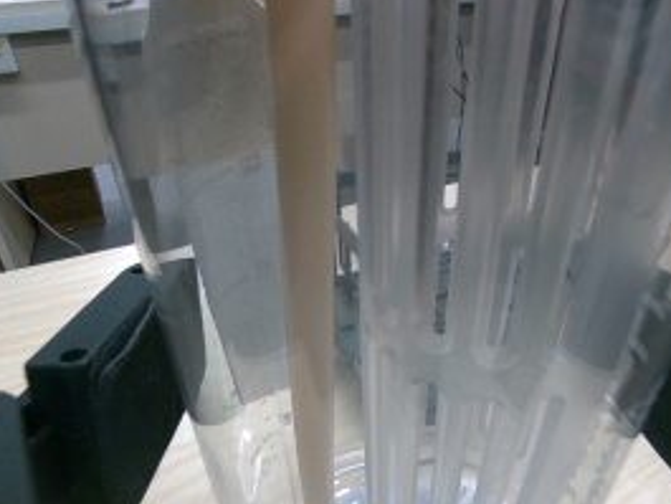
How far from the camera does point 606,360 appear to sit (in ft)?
0.22

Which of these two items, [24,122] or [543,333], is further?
[24,122]

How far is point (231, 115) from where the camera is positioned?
58 mm

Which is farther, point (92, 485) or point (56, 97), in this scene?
point (56, 97)

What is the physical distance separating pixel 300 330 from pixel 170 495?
207 mm

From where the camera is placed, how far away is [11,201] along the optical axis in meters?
1.61

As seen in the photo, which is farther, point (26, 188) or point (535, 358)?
point (26, 188)

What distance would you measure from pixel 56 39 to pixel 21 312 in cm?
118.3

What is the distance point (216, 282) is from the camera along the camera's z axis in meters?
0.07

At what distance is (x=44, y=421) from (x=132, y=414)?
0.035ft

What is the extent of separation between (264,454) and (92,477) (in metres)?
0.02

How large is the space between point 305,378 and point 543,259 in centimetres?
3.5

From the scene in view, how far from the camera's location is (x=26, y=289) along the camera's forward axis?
0.40 metres

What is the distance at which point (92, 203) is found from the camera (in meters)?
1.88

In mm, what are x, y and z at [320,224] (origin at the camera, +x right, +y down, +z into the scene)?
(-2, -3, 63)

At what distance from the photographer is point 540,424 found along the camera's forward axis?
0.07 m

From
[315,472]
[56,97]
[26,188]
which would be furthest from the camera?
[26,188]

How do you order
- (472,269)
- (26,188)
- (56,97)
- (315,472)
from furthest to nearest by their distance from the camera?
1. (26,188)
2. (56,97)
3. (315,472)
4. (472,269)

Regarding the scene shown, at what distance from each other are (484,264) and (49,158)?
160.0cm

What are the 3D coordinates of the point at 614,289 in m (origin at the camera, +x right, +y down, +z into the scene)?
(0.032, 0.004, 0.062)

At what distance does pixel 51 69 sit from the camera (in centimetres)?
134.7

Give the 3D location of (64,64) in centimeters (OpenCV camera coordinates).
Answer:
(-66.0, -45.8, 135.2)

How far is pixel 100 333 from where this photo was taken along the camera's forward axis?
2.87 inches
